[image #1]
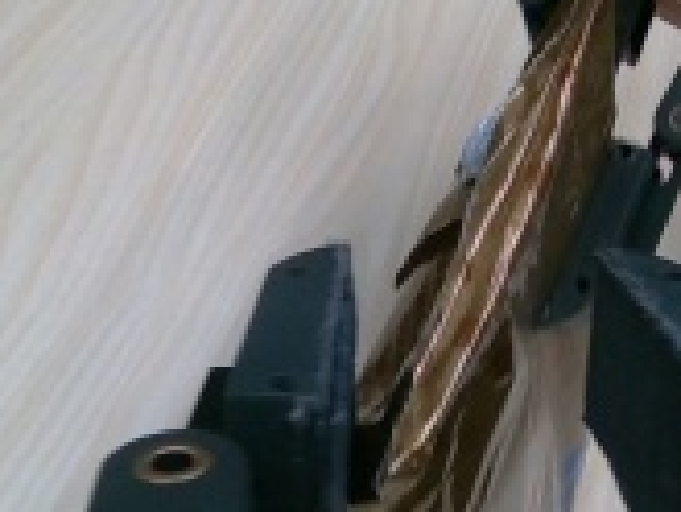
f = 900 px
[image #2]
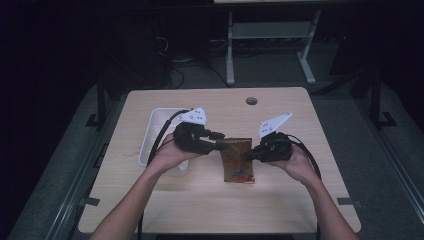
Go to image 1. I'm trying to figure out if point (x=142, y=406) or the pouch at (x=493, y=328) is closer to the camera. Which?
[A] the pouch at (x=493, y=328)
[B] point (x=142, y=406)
[A]
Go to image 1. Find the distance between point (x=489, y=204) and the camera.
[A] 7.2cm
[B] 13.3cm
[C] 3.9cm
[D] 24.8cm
[B]
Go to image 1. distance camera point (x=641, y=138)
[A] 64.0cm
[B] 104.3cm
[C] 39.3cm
[C]
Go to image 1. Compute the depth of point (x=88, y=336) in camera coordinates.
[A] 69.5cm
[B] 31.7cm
[B]
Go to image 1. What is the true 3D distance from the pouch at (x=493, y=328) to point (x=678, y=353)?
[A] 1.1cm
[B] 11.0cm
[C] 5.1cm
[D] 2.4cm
[C]
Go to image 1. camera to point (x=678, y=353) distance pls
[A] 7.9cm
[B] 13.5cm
[A]
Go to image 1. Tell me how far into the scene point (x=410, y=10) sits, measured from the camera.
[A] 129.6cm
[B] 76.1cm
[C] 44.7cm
[C]
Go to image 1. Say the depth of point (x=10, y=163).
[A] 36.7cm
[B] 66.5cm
[A]
